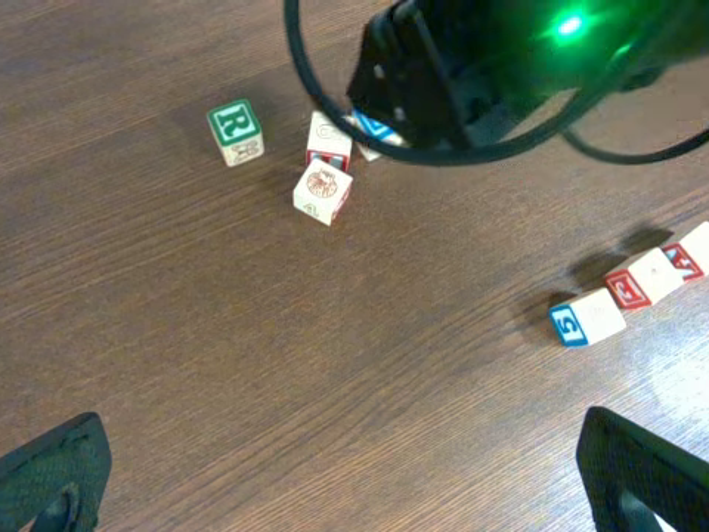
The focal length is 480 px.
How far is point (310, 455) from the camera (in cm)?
31.0
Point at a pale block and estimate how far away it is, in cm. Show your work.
Pixel: (321, 192)
Edge pixels: (309, 215), (334, 168)
Apparent size = √((334 - 309)² + (215 - 168)²) = 53 px
True size ≈ 3.7 cm
Depth = focal length × true size / apparent size = 480 × 3.7 / 53 = 33.5 cm
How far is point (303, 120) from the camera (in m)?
0.369
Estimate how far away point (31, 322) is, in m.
0.315
